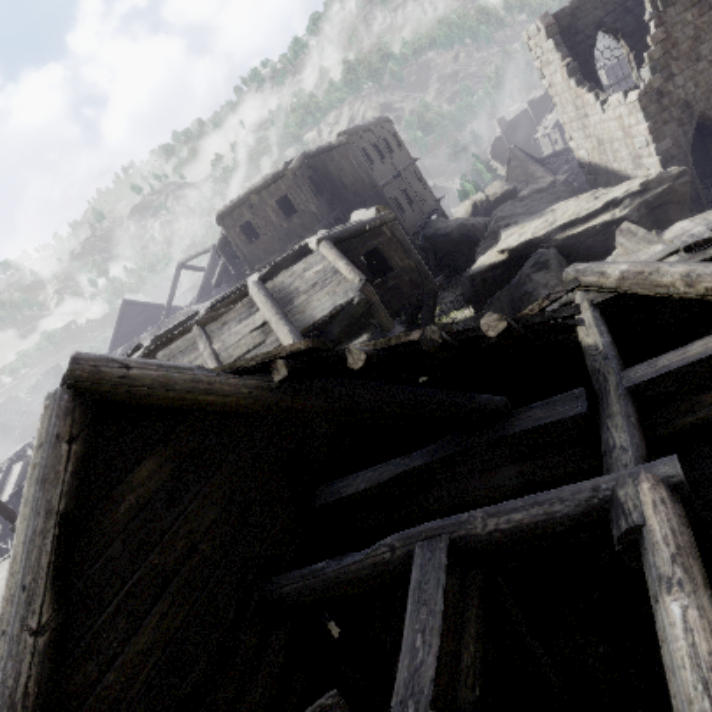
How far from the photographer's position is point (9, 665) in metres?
4.24

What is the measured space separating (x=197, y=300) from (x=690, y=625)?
40366 millimetres

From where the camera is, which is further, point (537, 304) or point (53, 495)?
point (537, 304)

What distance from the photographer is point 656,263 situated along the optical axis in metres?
7.00

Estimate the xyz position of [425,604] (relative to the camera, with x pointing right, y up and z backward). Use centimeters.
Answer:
(62, -217, -472)

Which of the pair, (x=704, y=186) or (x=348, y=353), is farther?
(x=704, y=186)

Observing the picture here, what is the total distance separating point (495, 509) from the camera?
517 centimetres

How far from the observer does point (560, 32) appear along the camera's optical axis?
2391cm

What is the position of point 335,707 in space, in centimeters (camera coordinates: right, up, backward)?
(-15, -296, -457)

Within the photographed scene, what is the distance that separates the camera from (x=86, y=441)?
17.9 feet

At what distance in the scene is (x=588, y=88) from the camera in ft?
72.0

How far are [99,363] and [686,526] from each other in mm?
5327

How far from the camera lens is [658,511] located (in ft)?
13.1

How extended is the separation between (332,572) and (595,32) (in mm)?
26422

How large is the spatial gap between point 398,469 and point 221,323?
11289 mm

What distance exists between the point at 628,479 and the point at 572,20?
2555 centimetres

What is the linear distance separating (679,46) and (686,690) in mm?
22616

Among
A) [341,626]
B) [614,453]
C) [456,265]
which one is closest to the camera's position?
[614,453]

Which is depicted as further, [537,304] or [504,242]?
[504,242]

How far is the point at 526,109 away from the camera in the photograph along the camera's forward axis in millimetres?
78593

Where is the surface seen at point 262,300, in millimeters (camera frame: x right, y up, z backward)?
(-2582, 1525, -16582)

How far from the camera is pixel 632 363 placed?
8283 millimetres

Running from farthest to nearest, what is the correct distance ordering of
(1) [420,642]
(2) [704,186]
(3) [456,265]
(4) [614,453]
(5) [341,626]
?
(3) [456,265], (2) [704,186], (5) [341,626], (4) [614,453], (1) [420,642]
